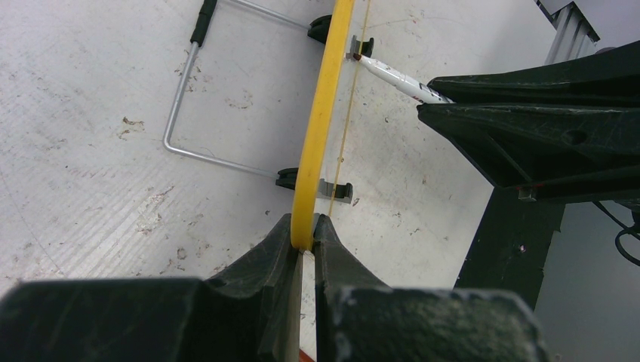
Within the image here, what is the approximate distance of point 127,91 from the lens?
9.85 inches

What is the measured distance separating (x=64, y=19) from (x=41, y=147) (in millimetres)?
99

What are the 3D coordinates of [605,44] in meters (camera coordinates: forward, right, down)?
(0.612, 0.545, -0.268)

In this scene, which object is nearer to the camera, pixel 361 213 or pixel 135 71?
pixel 135 71

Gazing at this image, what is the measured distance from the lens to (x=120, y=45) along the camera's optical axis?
0.829ft

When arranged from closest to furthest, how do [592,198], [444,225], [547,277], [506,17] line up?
[592,198], [444,225], [547,277], [506,17]

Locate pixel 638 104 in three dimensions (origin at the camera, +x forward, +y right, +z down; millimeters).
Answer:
(161, 160, -40)

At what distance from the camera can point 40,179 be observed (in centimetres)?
21.9

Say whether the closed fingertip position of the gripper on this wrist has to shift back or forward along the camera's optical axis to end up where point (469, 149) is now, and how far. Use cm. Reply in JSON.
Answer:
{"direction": "forward", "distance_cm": 6.0}

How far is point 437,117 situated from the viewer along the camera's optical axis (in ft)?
0.64

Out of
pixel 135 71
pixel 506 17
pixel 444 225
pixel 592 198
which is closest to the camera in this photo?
pixel 592 198

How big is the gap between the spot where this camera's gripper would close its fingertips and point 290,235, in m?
0.04

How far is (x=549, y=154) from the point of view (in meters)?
0.19

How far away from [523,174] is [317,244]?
6.11 inches

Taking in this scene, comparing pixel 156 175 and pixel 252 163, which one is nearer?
pixel 156 175

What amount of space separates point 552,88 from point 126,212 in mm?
283

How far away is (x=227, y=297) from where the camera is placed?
0.135ft

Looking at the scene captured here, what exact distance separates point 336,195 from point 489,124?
0.16 m

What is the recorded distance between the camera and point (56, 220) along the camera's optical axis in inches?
8.64

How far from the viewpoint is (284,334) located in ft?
0.26

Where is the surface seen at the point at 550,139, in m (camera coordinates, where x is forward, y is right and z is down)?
(0.164, 0.118, -0.023)

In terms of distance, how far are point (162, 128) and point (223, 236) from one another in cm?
9.8

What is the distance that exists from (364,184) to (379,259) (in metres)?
0.08

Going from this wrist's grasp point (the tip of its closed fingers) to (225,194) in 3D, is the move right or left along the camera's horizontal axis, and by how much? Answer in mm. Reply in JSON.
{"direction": "left", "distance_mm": 72}

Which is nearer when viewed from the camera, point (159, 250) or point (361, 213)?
point (159, 250)

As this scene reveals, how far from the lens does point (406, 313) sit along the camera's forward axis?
3.2 centimetres

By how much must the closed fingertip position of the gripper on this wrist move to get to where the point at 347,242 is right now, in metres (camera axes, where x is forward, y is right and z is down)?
(0.166, 0.033, 0.038)
